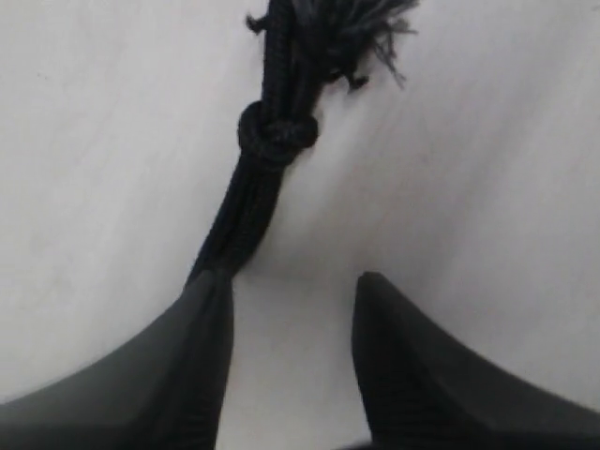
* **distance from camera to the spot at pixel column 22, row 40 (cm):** 15.1
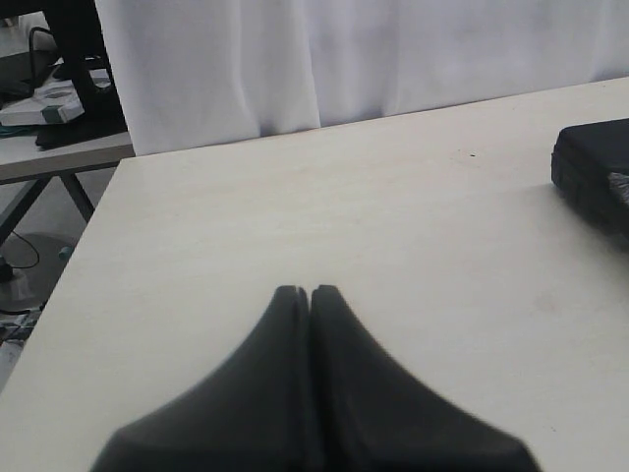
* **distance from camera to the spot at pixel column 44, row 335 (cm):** 40.6
